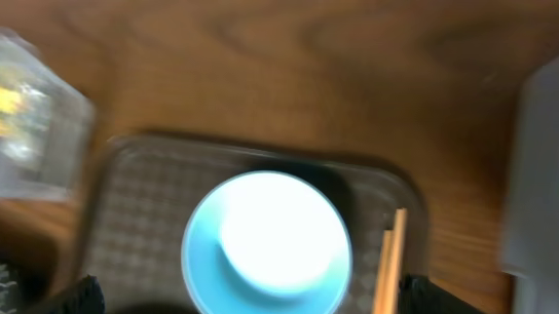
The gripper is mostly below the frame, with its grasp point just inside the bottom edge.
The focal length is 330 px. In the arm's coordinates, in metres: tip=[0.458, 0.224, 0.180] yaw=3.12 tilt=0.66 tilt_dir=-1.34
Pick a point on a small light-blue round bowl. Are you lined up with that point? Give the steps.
Small light-blue round bowl: at (267, 258)
Spot straight below the gripper: (288, 272)
Offset right in the picture ≈ -0.017 m
Offset up in the picture ≈ 0.012 m
Picture right, in the arm's axes = (cos(yaw), sin(yaw)) = (cos(3.12), sin(3.12)) = (-1.000, 0.022)
Picture up, in the arm's axes = (-sin(yaw), cos(yaw)) = (-0.022, -1.000)
Move = offset right × picture right + offset up × picture up = -0.017 × (-1.000, 0.022) + 0.012 × (-0.022, -1.000) = (0.017, -0.012) m
New position = tip + move = (0.458, 0.224) + (0.017, -0.012) = (0.475, 0.212) m
Distance to move = √(0.017² + (-0.012)²) = 0.021 m
Lined up (within 0.02 m)? 0.021 ≥ 0.02, so no
